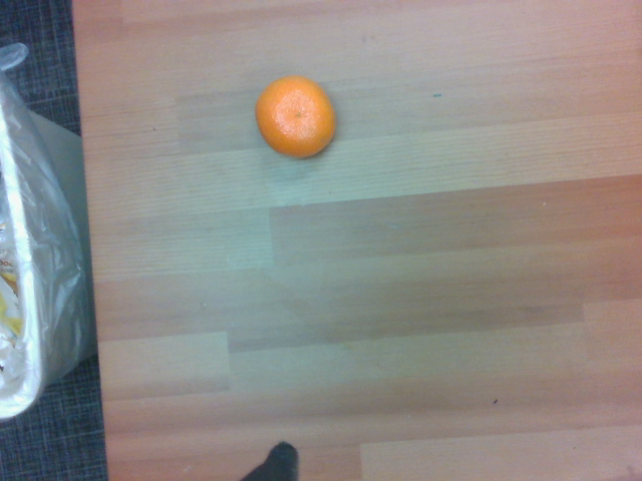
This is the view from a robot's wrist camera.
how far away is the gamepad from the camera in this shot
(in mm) Not in the image.
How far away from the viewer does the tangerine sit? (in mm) About 408 millimeters.
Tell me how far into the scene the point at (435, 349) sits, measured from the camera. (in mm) About 434 millimeters.
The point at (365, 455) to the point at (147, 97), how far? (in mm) About 303 millimeters.
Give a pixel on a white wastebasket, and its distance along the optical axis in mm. (25, 291), 412 millimeters
